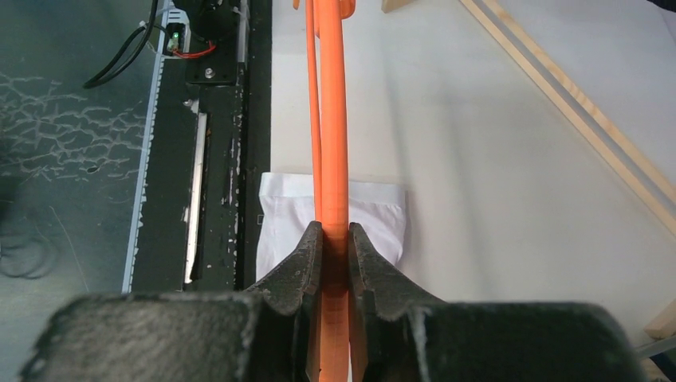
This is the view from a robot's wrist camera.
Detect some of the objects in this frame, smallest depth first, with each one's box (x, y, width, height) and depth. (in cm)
white folded cloth: [257, 173, 150, 107], 42.3 cm
wooden frame: [460, 0, 216, 236], 48.1 cm

